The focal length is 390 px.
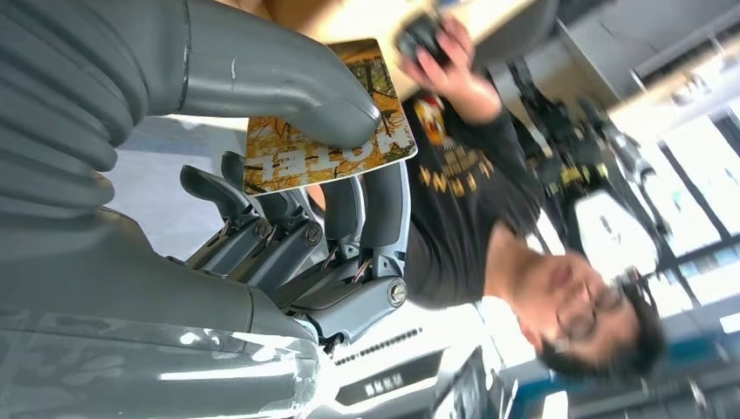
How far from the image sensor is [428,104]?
29.22 inches
